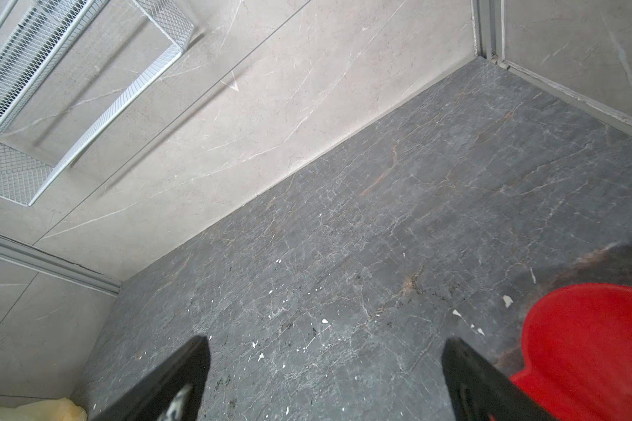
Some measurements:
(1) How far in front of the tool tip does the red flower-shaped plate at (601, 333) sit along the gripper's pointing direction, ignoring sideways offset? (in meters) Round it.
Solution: 0.05
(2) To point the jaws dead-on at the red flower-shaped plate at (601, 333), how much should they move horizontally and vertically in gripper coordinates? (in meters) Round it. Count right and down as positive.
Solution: 0.20, 0.06
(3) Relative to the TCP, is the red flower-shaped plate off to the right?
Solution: yes
